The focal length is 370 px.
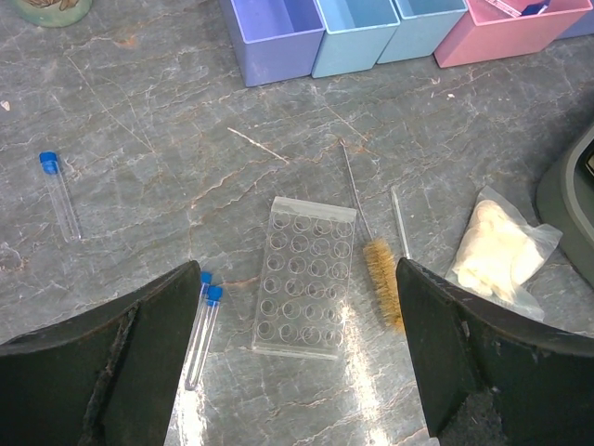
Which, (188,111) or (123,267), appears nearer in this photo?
(123,267)

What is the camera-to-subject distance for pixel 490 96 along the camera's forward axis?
0.426 metres

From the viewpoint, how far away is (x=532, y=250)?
0.365 m

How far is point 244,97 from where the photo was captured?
0.371 metres

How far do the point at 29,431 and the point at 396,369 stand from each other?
327 mm

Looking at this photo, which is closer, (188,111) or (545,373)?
(545,373)

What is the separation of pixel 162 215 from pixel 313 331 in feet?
0.571

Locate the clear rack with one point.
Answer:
(305,273)

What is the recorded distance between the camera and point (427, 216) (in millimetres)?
379

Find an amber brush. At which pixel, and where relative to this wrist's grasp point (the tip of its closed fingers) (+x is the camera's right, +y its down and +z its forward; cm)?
(382, 280), offset (7.7, 3.4, 19.2)

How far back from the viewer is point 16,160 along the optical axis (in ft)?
1.053

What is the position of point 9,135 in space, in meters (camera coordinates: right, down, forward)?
(-0.264, -0.080, 0.324)

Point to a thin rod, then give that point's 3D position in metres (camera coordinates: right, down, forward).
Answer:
[399,222], at (0.099, -0.002, 0.370)

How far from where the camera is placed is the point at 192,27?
1.239 feet

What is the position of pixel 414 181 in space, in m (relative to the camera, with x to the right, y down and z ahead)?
(0.119, -0.045, 0.385)

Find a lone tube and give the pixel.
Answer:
(60,195)

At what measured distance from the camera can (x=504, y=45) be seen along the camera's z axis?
0.406 m

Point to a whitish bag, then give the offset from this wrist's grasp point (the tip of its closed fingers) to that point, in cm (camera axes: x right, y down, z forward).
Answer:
(501, 245), offset (20.1, 0.3, 21.2)

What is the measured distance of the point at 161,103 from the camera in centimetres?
35.5

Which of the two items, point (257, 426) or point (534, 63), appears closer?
point (257, 426)

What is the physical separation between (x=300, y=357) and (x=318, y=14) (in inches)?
11.70

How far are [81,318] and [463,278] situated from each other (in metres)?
0.350
